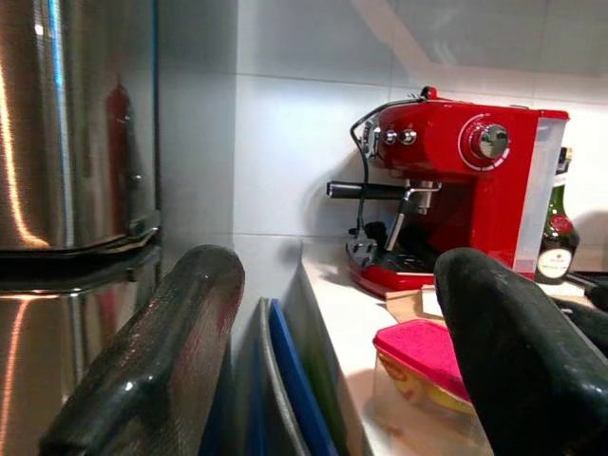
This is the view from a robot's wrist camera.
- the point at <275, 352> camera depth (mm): 582
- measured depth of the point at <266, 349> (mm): 553
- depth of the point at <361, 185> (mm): 589
